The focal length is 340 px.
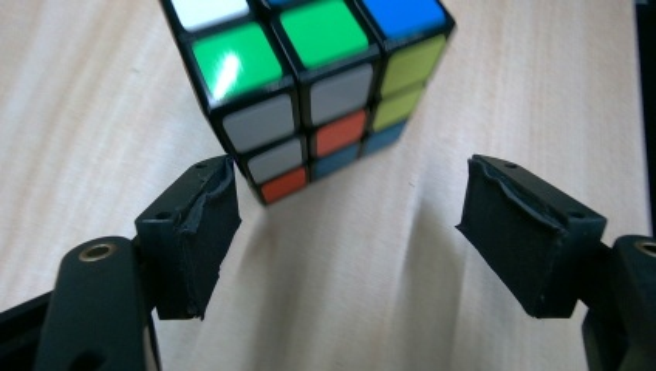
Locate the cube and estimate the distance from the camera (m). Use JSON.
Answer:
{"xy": [310, 85], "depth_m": 0.061}

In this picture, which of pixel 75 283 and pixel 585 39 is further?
pixel 585 39

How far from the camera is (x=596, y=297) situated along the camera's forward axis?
63 mm

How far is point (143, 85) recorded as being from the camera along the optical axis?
0.131 m

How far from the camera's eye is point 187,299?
0.066m

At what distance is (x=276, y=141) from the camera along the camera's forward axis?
0.074 m

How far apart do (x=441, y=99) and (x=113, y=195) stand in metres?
0.125

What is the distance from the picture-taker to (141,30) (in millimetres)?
140

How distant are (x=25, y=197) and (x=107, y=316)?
10.2 centimetres

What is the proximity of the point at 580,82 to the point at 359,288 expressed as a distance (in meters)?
0.122

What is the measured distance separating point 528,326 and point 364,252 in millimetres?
56

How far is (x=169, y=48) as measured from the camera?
13.7 cm

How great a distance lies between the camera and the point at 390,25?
0.209ft

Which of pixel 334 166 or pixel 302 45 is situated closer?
pixel 302 45

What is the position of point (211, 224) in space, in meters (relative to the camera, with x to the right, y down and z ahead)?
(-0.026, 0.009, 0.074)

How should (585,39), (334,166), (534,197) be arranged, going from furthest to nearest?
(585,39), (334,166), (534,197)

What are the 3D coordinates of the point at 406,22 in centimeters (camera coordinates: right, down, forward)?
(1.5, -3.2, 6.4)

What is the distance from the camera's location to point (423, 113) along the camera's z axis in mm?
129
